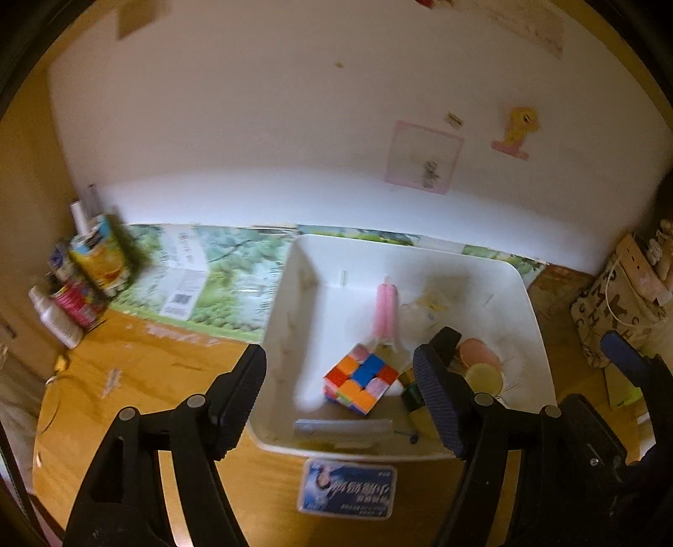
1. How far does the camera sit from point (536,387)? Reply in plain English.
The depth is 8.4 in.
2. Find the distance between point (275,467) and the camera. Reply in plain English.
About 8.5 in from the camera.
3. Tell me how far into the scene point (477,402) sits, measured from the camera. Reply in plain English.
Looks like 2.8 in.
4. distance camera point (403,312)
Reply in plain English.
That's 13.9 in.
